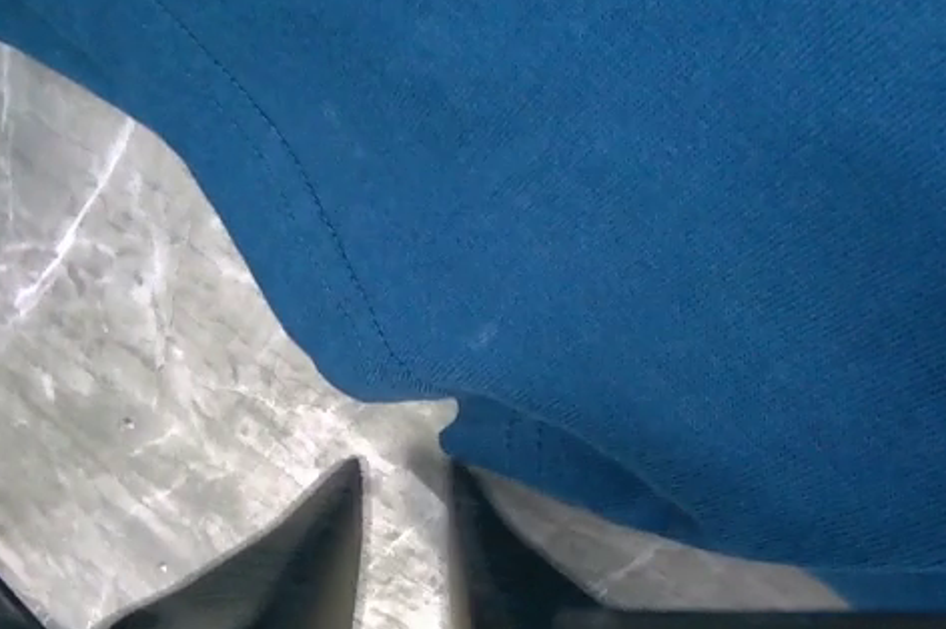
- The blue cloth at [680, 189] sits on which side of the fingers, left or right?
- Going by the photo, right.
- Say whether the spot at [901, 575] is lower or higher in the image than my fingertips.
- In the image, the spot at [901, 575] appears lower than the fingertips.
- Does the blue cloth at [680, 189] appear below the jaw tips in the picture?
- No.
